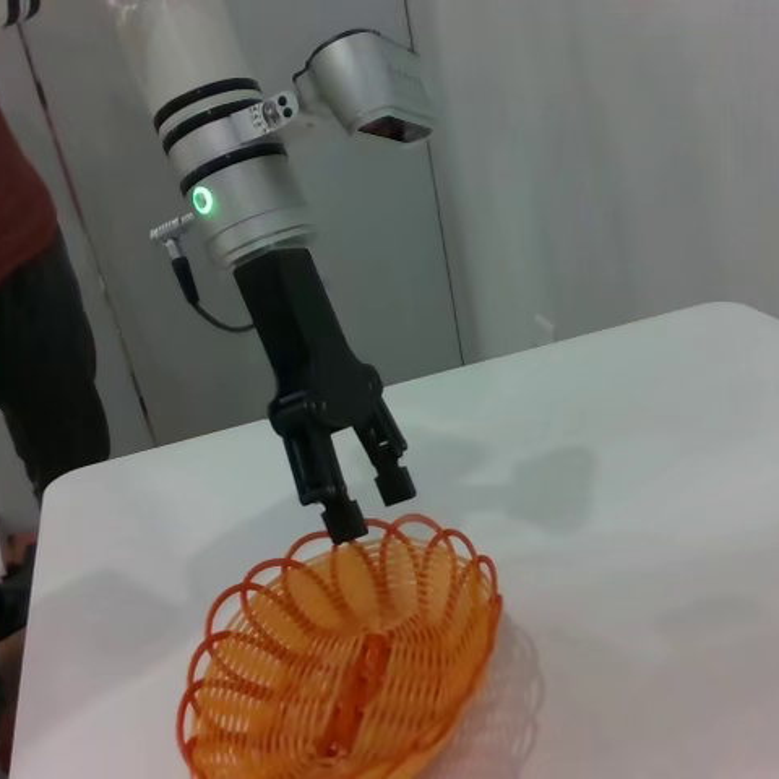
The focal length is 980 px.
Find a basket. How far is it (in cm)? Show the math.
Position in the image: (346, 669)
Opposite edges: (200, 647), (494, 647)
Apparent size = 494 - 200 = 294 px
Real size ≈ 13.7 cm
Depth = focal length × real size / apparent size = 980 × 13.7 / 294 = 45.7 cm
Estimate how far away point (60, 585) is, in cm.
60.9
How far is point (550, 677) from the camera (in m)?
0.473
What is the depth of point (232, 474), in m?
0.707
